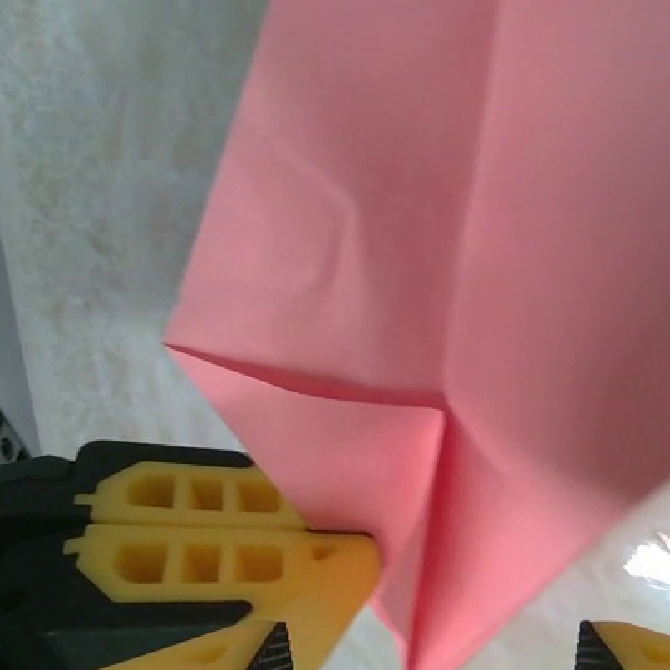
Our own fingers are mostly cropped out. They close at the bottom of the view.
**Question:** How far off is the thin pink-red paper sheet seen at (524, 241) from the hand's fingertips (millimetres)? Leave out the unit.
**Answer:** 80

